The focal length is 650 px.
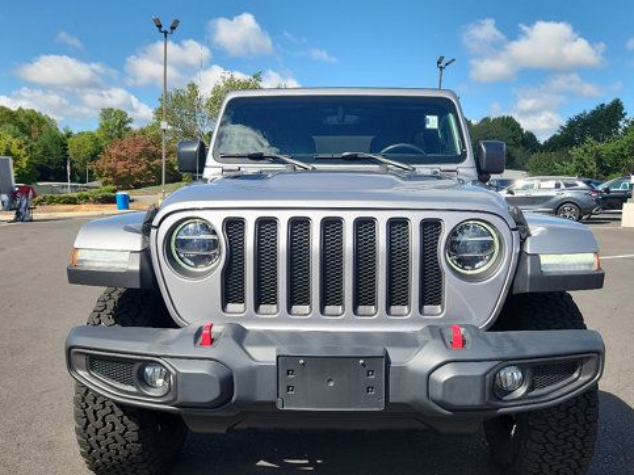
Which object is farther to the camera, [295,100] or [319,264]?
[295,100]

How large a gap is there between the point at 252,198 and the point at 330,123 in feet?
5.29

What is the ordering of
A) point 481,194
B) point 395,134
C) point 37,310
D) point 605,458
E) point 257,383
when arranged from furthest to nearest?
point 37,310 → point 395,134 → point 605,458 → point 481,194 → point 257,383

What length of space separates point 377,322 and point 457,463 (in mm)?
1152

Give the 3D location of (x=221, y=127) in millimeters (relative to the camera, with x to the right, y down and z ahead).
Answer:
(-598, -685, 4108)

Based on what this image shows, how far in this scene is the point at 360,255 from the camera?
2.46 metres

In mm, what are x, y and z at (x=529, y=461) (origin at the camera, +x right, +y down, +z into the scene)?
(904, 951, 2681)

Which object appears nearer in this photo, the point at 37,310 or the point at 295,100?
the point at 295,100

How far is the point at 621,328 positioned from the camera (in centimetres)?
612

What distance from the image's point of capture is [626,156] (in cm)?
5320

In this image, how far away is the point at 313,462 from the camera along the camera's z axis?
317 centimetres

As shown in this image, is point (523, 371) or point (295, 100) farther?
point (295, 100)

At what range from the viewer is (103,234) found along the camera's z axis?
2675mm

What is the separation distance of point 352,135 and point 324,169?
0.59 m

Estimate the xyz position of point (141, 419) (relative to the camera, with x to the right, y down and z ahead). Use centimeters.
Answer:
(-74, 77, 272)

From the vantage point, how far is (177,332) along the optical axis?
2378 mm

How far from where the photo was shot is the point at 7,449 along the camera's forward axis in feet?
11.0

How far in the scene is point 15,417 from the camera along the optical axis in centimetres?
379

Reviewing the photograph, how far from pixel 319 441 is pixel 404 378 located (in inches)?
54.9

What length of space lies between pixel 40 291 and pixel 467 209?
719cm

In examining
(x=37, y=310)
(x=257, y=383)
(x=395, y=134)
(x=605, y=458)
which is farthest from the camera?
(x=37, y=310)

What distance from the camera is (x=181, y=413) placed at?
2.36 meters

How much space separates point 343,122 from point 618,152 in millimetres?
55252
